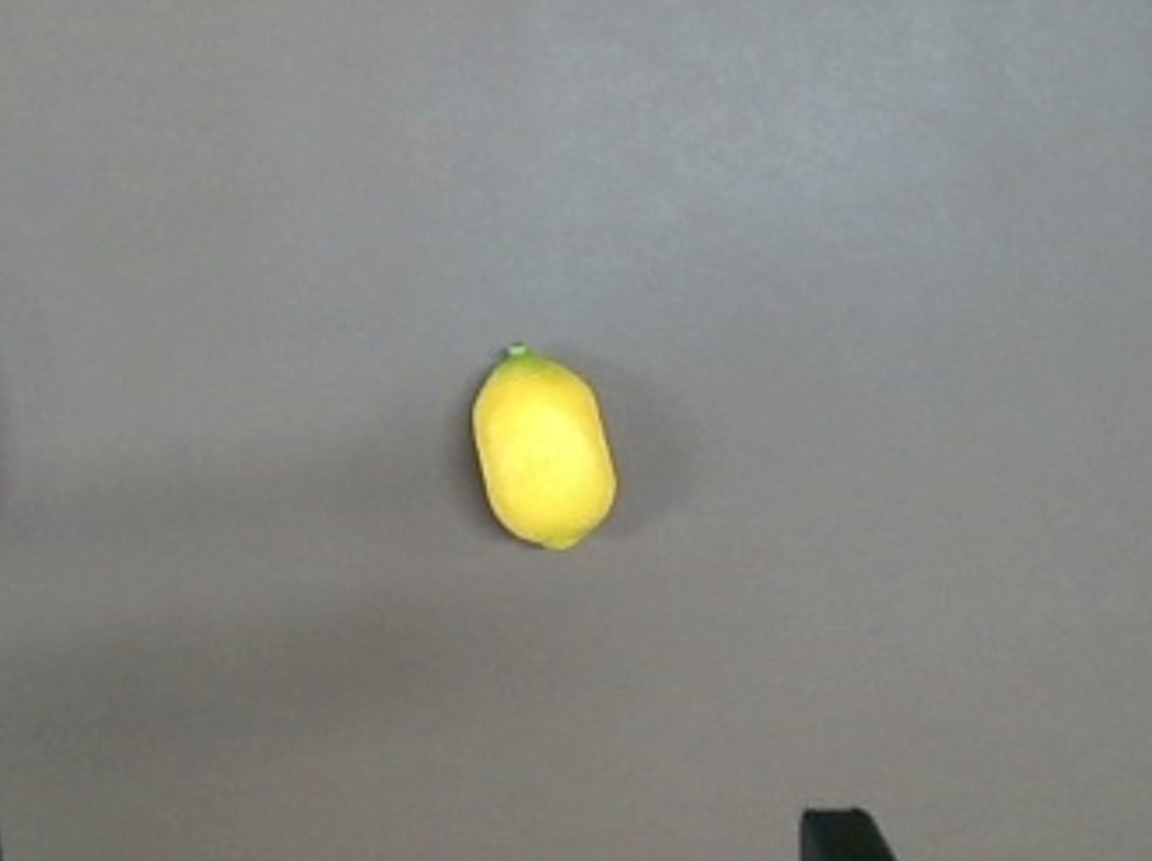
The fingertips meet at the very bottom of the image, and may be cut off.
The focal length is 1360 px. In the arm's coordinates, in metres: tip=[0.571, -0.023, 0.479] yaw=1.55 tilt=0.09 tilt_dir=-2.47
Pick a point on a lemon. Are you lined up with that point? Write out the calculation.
Lemon: at (537, 421)
Spot straight below the gripper: (520, 434)
Gap right in the image ≈ 0.008 m
Gap up in the image ≈ 0.005 m
Image right, in the arm's axes = (cos(yaw), sin(yaw)) = (cos(1.55), sin(1.55)) = (0.021, 1.000)
Image up, in the arm's axes = (-sin(yaw), cos(yaw)) = (-1.000, 0.021)
Move = gap right × image right + gap up × image up = 0.008 × (0.021, 1.000) + 0.005 × (-1.000, 0.021) = (-0.005, 0.008) m
New position = tip + move = (0.571, -0.023) + (-0.005, 0.008) = (0.566, -0.015) m
Distance to move = √((-0.005)² + 0.008²) = 0.009 m
Lined up (within 0.02 m)? 0.009 < 0.02, so yes
